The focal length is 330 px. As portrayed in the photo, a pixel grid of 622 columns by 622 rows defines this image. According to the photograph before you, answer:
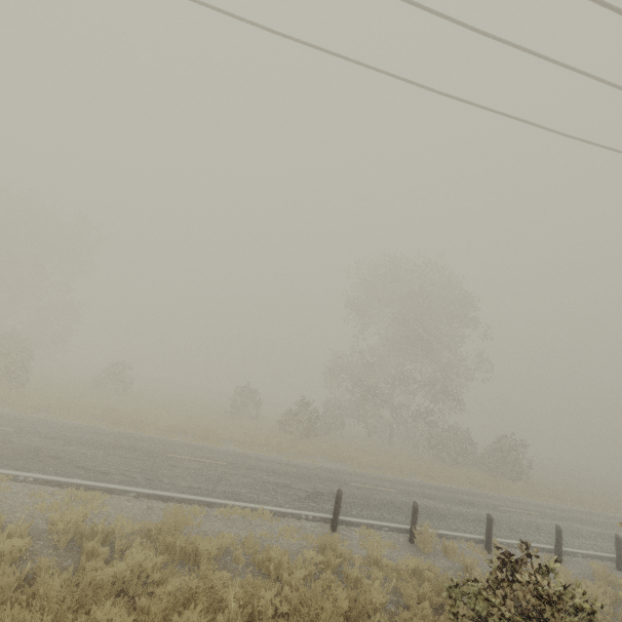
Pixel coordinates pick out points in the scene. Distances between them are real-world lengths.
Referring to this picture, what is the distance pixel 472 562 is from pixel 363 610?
426 cm

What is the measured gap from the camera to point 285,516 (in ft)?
31.3

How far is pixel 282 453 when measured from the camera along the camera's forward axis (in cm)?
1888

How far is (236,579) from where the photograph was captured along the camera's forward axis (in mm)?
6168

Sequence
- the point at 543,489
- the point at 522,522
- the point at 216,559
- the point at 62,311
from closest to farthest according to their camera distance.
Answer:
the point at 216,559
the point at 522,522
the point at 543,489
the point at 62,311

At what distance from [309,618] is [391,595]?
2174 mm

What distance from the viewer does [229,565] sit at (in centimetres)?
667

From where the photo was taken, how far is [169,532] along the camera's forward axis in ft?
22.0

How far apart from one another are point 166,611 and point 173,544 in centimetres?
208

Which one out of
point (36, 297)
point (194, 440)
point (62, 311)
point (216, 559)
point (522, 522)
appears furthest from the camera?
point (62, 311)

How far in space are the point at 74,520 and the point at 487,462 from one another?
29.2m

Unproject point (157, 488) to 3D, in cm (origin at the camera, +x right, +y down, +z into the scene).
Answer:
(-431, 499, 938)

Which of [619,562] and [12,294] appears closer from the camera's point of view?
[619,562]

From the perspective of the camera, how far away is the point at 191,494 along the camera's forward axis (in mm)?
9461

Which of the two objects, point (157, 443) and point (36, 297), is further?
point (36, 297)

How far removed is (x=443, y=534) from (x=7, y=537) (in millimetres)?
11159

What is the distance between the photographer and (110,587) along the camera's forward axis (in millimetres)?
5196

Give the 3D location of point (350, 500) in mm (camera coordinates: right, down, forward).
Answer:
(1412, 6723, 11732)

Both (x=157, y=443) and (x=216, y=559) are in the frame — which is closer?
(x=216, y=559)
